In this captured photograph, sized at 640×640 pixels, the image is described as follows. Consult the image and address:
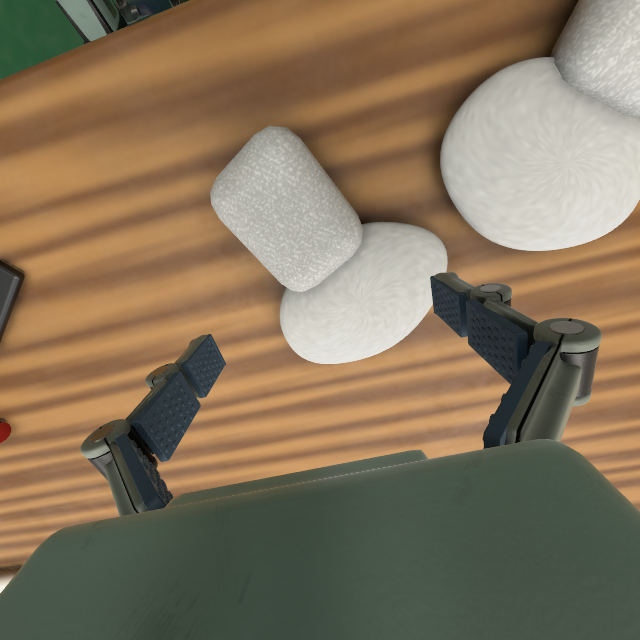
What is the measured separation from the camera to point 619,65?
0.170 metres

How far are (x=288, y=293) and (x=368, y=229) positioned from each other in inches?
3.65

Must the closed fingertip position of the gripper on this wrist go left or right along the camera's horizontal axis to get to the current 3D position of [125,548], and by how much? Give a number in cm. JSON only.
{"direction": "left", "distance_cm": 3.1}

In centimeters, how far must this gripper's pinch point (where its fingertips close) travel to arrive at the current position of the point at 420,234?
13.3

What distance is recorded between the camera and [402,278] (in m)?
0.242

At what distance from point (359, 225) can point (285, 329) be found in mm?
122

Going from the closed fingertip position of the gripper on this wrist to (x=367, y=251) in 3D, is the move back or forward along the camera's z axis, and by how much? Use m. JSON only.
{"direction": "forward", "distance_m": 0.064}

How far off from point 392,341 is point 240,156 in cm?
20.9

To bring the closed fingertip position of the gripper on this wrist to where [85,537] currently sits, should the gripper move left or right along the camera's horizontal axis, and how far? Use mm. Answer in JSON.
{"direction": "left", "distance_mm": 41}

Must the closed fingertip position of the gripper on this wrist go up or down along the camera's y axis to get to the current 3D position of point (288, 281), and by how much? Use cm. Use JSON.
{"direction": "up", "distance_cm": 3.5}

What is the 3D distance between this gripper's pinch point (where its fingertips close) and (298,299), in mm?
90

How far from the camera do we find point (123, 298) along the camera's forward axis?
11.23 inches

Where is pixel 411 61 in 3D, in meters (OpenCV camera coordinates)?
(0.070, -0.197, 0.205)

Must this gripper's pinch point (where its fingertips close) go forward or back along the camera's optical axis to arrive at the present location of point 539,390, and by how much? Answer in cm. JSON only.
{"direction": "back", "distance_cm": 10.1}

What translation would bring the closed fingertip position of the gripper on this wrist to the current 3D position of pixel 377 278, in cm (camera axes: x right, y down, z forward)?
(5.1, -3.9, 7.1)

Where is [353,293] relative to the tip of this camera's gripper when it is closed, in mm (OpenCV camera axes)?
(30, -26, 75)

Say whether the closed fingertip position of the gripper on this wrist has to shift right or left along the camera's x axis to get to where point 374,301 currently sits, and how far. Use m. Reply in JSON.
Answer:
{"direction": "right", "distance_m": 0.050}

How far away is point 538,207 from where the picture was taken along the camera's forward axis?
0.218 m

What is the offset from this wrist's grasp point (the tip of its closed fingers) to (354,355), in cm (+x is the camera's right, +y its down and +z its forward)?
(3.6, 3.5, 11.3)

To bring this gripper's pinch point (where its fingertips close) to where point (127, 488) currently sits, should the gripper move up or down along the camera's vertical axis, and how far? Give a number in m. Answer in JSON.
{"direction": "down", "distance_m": 0.047}
